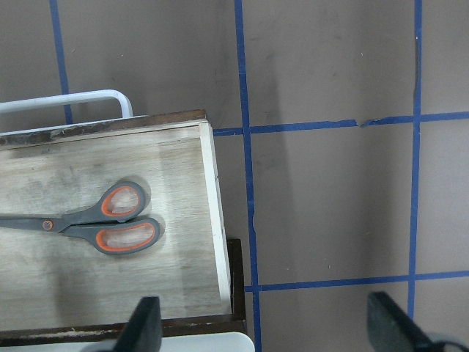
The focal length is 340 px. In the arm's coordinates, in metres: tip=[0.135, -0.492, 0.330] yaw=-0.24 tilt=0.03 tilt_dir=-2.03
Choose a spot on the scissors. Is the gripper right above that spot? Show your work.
Scissors: at (101, 225)
Going straight down, the gripper lands at: (246, 188)
Offset right in the picture ~ -0.163 m
Offset up in the picture ~ -0.019 m
Picture right, in the arm's axes = (cos(yaw), sin(yaw)) = (cos(-0.24), sin(-0.24)) = (0.971, -0.238)
Picture up, in the arm's axes = (-sin(yaw), cos(yaw)) = (0.238, 0.971)
Move = offset right * picture right + offset up * picture up = -0.163 * (0.971, -0.238) + (-0.019) * (0.238, 0.971) = (-0.163, 0.020) m
New position = tip + move = (0.135, -0.492) + (-0.163, 0.020) = (-0.028, -0.472) m
Length of the move = sqrt((-0.163)**2 + 0.020**2) = 0.164 m
Lined up (within 0.02 m)? 0.164 >= 0.02, so no
